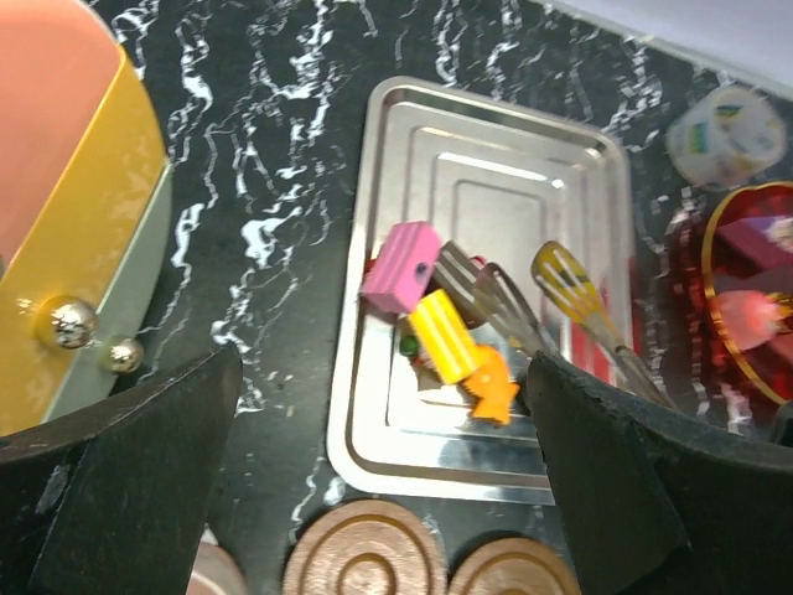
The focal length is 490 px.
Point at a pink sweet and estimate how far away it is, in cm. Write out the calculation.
Position in the image: (398, 279)
Edge pixels: (380, 310), (428, 223)
Span in the image = sqrt((428 - 380)**2 + (310 - 223)**2) = 99 px
True span ~ 7.3 cm
Distance = focal length * true span / span in the image = 490 * 7.3 / 99 = 36.1 cm
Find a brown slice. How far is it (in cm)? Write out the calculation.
Position in the image: (369, 548)
Edge pixels: (295, 547), (436, 547)
Span in the image = 436 - 295 = 141 px
True span ~ 9.6 cm
Distance = focal length * true span / span in the image = 490 * 9.6 / 141 = 33.4 cm
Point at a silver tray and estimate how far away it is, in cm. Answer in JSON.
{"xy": [508, 179], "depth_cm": 44.2}
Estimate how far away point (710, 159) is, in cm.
47.3
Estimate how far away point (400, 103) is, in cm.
43.5
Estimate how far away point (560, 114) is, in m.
0.479
